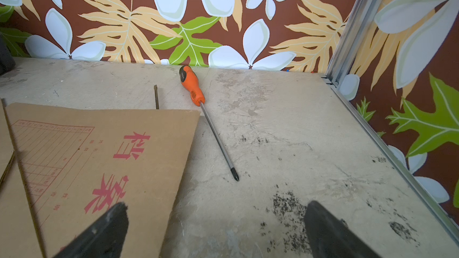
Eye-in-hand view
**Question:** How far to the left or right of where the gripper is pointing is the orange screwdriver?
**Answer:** left 5.5 cm

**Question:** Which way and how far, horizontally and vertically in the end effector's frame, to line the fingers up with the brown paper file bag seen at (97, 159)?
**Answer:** left 14.8 cm, down 6.4 cm

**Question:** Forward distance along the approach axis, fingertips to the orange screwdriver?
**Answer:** 28.1 cm

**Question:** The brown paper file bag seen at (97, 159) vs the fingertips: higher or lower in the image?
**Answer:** higher

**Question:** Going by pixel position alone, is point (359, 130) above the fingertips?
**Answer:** yes

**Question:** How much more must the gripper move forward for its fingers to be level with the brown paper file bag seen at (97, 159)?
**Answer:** 11.1 cm

